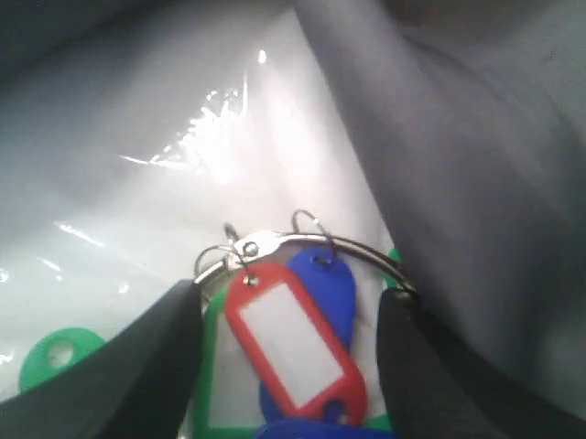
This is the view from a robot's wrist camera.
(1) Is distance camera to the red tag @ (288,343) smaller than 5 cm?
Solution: no
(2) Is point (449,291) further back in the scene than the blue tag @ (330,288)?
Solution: no
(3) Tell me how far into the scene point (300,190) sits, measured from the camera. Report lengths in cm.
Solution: roughly 13.3 cm
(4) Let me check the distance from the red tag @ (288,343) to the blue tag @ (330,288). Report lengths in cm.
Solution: roughly 1.9 cm
